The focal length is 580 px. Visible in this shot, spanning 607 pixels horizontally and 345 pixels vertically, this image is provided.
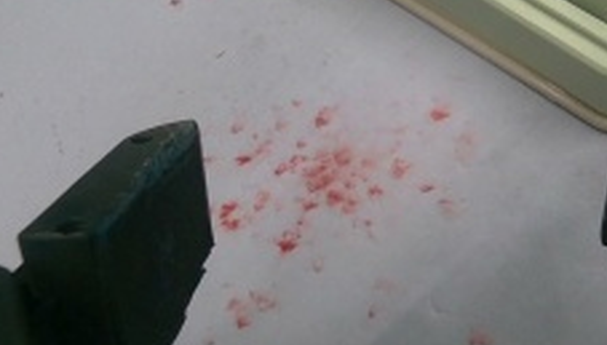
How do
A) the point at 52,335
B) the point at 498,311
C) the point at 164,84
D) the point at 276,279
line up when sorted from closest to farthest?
1. the point at 52,335
2. the point at 498,311
3. the point at 276,279
4. the point at 164,84

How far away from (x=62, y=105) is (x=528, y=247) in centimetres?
15.8

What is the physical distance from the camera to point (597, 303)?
10.9cm

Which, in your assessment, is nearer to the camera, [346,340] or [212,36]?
[346,340]

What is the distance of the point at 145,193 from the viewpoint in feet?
0.29

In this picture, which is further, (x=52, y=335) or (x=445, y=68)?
(x=445, y=68)

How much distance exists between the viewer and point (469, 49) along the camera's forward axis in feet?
0.50

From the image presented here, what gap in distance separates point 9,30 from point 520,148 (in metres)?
0.20

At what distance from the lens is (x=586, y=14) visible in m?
0.12

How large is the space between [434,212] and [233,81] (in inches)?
3.07

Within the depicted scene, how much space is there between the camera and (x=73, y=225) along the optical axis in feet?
0.26

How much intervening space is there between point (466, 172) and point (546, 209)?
2.1 centimetres

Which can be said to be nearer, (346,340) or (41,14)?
(346,340)

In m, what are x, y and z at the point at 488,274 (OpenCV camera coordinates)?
(0.040, 0.022, 0.121)

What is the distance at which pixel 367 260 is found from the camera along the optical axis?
13.4cm

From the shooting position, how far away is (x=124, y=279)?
0.08m

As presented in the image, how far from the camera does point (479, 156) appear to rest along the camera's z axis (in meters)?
0.14

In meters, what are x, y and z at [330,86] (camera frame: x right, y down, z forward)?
(0.008, -0.024, 0.164)

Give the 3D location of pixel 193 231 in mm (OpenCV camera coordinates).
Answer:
(-19, 10, 104)

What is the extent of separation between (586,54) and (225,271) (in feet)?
0.32

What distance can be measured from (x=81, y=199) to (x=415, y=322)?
0.07 m

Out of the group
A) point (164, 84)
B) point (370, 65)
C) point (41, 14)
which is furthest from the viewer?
point (41, 14)

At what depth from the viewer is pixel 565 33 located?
0.387 ft
